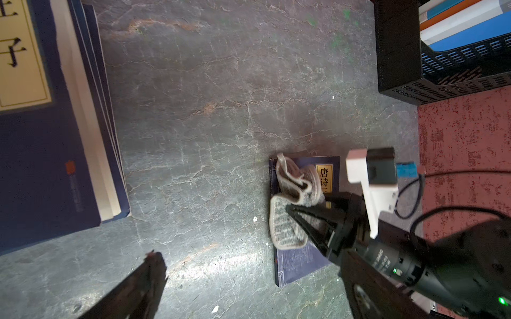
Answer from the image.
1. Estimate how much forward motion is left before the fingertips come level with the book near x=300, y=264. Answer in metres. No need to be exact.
Approx. 0.13m.
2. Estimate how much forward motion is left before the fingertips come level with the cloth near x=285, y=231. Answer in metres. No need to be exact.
Approx. 0.14m.
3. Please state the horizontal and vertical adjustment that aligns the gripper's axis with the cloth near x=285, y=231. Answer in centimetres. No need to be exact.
Shift 5cm to the right and 13cm down.
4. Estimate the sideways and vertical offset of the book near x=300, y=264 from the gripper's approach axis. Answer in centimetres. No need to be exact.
Go 8cm to the right and 19cm down.
